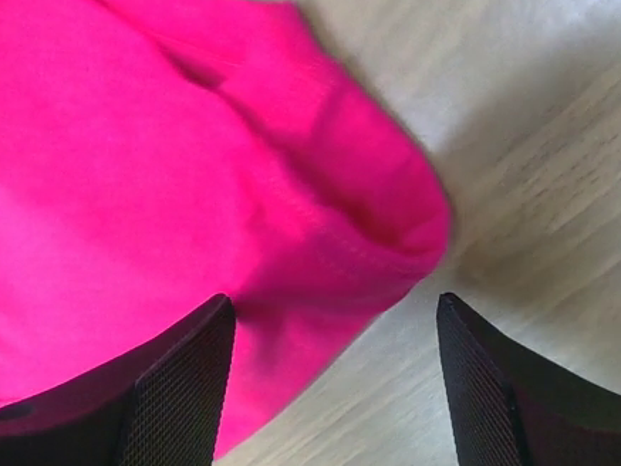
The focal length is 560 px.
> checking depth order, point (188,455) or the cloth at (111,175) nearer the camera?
Point (188,455) sits closer.
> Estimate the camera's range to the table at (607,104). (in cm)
12.4 cm from the camera.
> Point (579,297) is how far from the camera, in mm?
The depth is 139 mm.
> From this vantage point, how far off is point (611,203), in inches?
I'd estimate 5.1 in.
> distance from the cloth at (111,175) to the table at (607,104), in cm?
Just about 15.6 cm.
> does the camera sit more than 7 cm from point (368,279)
yes
